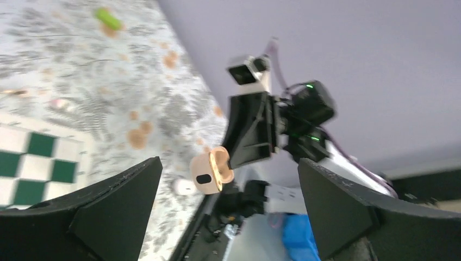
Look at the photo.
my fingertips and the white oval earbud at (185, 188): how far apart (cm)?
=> The gap is 44.3 centimeters.
